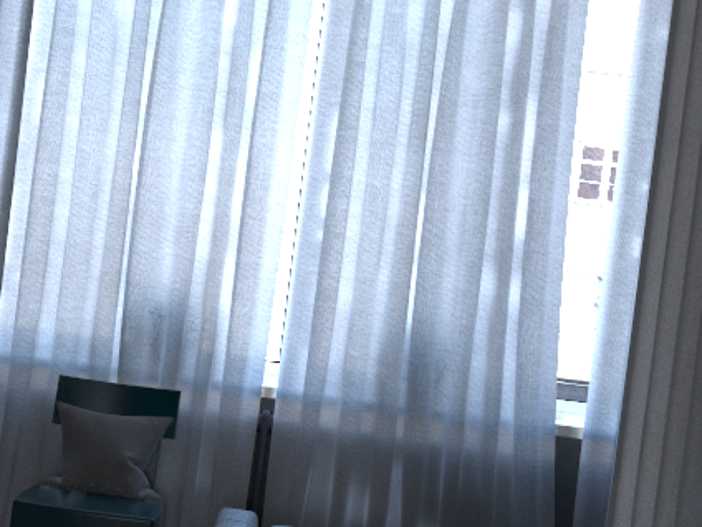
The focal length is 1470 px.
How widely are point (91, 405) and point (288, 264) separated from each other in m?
0.95

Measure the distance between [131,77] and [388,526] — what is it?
1.70 m

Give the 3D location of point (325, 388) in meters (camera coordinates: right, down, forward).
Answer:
(-0.09, 0.41, 4.87)

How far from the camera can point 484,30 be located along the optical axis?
16.0ft

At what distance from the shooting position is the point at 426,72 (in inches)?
190

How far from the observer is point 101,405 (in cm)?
475

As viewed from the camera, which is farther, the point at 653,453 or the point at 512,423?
the point at 512,423

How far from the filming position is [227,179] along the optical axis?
4803 millimetres

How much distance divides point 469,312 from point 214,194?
918 millimetres

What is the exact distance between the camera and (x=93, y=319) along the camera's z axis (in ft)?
15.9

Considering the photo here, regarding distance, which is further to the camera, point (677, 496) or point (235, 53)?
point (235, 53)

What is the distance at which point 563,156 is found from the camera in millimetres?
4880

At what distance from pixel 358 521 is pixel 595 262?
1278 millimetres

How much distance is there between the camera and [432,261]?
190 inches

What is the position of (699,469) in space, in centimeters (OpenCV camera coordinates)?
(28, 17, 122)

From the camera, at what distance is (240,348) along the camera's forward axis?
4822 mm

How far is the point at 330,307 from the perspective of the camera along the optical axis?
4.83 meters

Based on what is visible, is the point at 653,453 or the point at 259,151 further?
the point at 259,151

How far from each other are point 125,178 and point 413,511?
4.72 feet

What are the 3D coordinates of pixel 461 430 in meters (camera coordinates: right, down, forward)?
(0.35, 0.54, 4.82)

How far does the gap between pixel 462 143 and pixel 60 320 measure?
145cm
